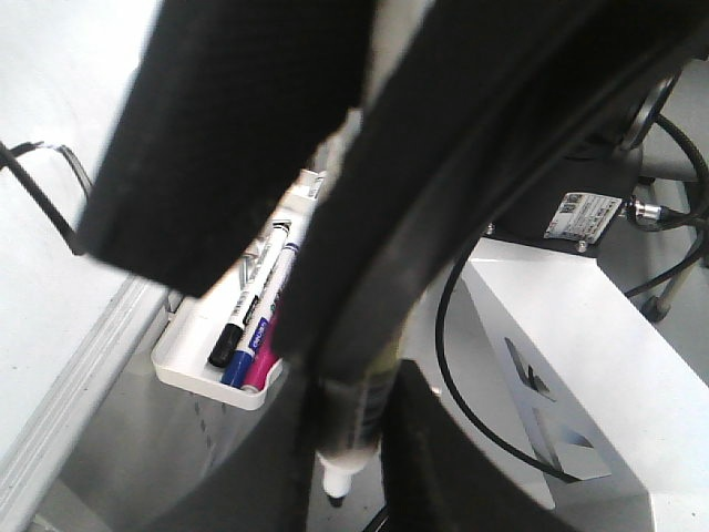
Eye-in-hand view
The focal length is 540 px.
range the small white tray at x=178, y=359 to the marker at x=353, y=427 (m) ... 0.341
more distant: the marker at x=353, y=427 or the small white tray at x=178, y=359 ... small white tray
sensor-to-point at x=582, y=315 distance (m) ... 0.394
d(the point at x=451, y=101, the point at x=218, y=187) (m) ... 0.028
